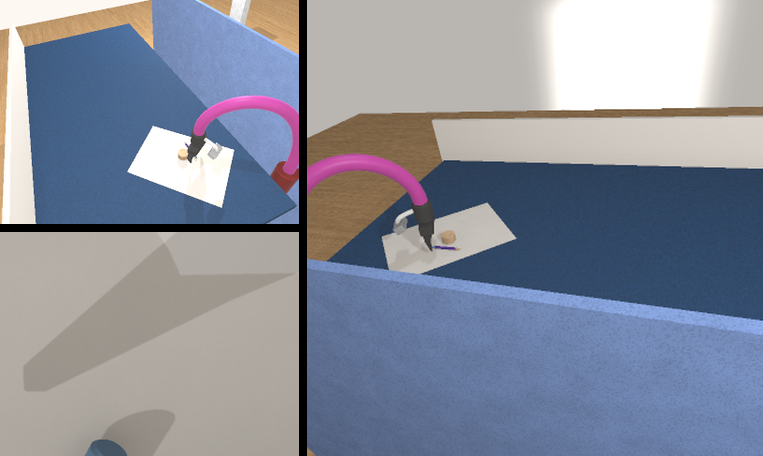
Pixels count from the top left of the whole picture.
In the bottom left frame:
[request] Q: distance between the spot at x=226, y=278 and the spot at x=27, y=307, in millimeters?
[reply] It comes to 39 mm.
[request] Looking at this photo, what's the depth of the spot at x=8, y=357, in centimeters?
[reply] About 10.4 cm from the camera.
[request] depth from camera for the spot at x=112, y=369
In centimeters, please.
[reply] About 10.7 cm.
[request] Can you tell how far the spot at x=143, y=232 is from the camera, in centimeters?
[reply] Depth: 9.6 cm.
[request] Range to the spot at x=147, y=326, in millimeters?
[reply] I'd say 104 mm.
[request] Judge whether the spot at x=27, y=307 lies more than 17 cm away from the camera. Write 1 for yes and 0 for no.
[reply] 0
